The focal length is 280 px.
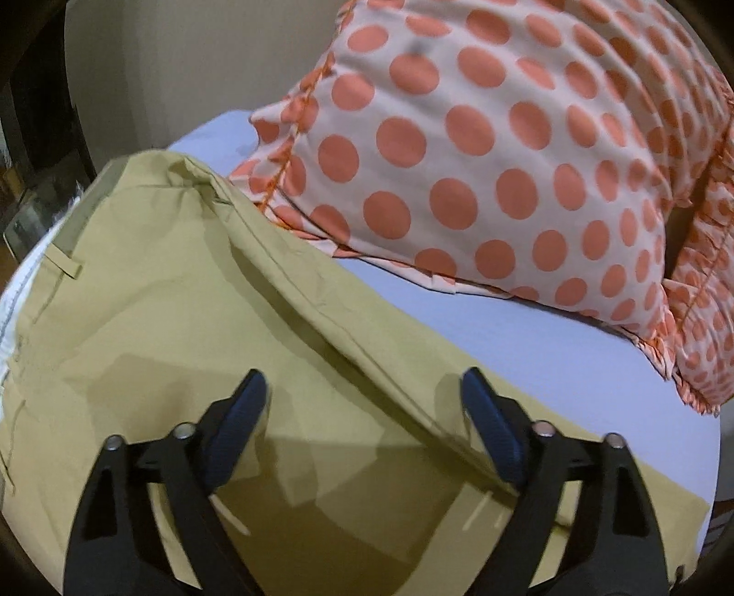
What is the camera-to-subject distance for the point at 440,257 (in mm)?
168

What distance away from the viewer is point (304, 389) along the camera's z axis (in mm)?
127

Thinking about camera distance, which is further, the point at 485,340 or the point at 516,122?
the point at 485,340

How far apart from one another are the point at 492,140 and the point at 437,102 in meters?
0.04

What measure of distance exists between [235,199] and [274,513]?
0.15 metres

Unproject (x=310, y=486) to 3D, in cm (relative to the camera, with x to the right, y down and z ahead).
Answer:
(-2.4, 8.2, 10.4)

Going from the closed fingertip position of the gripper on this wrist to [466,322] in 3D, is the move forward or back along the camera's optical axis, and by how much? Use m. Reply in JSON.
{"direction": "forward", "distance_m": 0.039}

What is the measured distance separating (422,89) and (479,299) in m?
0.14

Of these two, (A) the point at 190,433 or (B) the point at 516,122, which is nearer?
(A) the point at 190,433

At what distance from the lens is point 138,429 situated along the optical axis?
0.09 m

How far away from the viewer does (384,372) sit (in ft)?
0.36

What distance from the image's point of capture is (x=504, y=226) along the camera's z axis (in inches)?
5.81

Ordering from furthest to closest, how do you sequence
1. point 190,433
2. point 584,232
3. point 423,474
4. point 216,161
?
1. point 216,161
2. point 584,232
3. point 423,474
4. point 190,433

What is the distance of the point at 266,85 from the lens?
0.939ft

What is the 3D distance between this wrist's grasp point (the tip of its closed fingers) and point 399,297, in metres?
0.06

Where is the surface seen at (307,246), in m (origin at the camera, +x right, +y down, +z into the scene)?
(-0.030, -0.028, 0.141)

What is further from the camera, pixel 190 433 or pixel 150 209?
pixel 150 209

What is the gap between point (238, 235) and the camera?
4.79 inches

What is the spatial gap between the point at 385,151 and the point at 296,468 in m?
0.17

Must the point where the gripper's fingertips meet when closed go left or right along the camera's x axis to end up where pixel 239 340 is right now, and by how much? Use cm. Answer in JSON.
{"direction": "left", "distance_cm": 6.3}

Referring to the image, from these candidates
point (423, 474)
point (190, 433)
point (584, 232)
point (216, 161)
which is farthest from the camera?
point (216, 161)

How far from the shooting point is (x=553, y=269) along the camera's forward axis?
0.16 m

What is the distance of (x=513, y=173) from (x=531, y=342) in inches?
4.42

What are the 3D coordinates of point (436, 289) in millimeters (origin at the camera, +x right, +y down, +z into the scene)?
(45, -7, 177)

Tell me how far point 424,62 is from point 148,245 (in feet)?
0.65

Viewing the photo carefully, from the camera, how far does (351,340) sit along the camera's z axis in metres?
0.11

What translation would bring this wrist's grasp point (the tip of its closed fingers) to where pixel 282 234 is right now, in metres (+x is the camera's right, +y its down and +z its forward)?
(-0.041, -0.067, 0.004)
